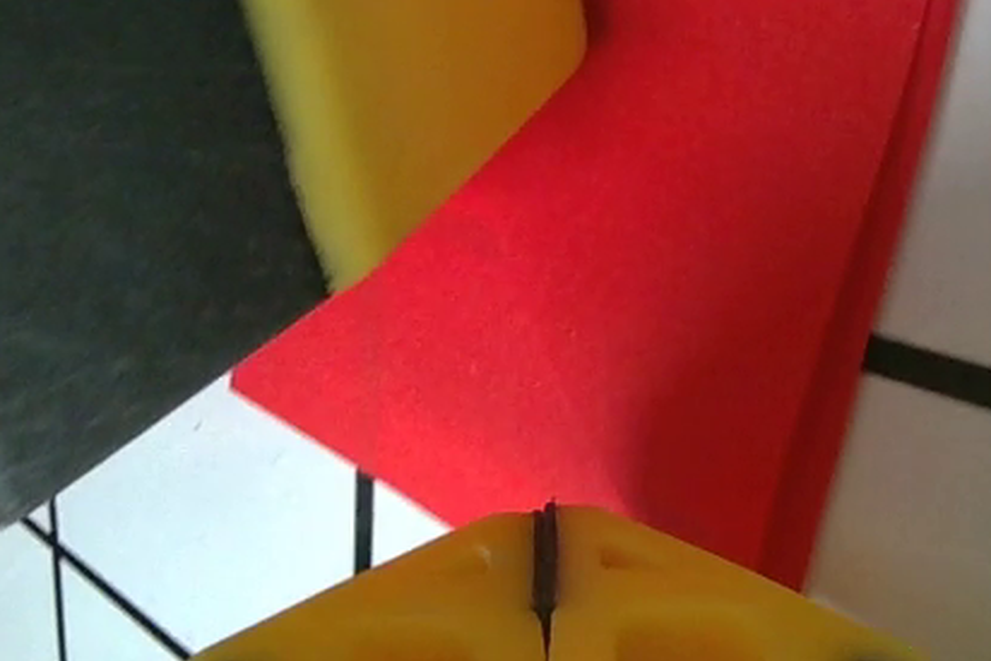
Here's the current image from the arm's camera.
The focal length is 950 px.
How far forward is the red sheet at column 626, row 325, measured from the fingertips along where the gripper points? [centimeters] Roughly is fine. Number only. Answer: 2
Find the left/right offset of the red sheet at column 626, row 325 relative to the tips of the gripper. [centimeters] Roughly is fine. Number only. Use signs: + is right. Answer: 1
